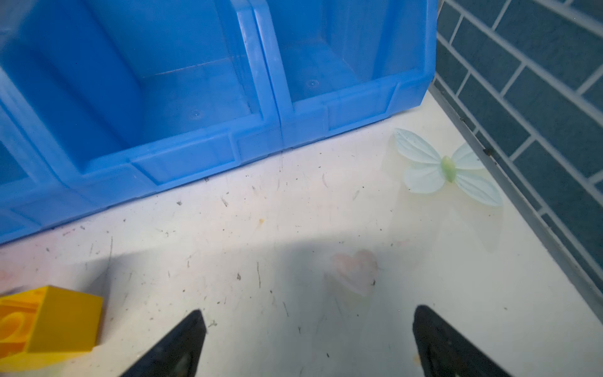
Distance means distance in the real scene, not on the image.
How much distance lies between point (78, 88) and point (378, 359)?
29.1cm

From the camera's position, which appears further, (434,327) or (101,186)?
(101,186)

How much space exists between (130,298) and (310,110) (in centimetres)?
19.6

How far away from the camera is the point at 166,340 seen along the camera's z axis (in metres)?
0.074

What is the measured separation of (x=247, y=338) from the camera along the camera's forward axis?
14.1 centimetres

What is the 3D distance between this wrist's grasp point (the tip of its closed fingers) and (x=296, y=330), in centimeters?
6.0

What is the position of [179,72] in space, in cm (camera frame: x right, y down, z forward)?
(-18.1, -16.7, 31.0)

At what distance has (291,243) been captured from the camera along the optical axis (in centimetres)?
17.6

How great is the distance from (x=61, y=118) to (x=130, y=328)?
14.1 cm

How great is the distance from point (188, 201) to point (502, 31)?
400 mm

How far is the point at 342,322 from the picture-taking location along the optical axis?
0.146 m

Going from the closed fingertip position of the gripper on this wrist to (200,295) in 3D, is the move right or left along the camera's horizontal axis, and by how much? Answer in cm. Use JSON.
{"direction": "left", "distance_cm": 7.6}

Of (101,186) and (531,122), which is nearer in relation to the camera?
(101,186)

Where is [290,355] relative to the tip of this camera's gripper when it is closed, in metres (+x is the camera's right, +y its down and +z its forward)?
(-0.009, 0.046, 0.041)

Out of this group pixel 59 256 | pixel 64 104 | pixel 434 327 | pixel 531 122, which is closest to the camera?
pixel 434 327

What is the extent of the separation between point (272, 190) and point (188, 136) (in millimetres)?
82

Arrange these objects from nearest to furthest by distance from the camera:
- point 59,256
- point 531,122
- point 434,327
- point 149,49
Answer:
point 434,327 < point 59,256 < point 531,122 < point 149,49

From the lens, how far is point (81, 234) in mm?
182

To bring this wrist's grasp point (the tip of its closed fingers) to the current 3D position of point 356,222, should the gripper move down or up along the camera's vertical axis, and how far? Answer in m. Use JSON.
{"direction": "up", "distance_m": 0.027}

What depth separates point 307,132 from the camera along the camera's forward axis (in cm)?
20.9

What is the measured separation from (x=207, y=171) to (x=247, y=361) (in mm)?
142

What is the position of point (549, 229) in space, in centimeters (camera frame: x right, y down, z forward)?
(27.7, 3.6, 23.8)

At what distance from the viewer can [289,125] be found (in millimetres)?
191

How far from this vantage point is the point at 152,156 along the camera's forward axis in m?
0.158

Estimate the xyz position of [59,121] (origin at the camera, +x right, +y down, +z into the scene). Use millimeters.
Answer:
(-163, -45, 141)

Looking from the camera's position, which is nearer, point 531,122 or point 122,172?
point 122,172

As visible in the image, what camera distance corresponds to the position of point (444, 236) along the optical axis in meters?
0.179
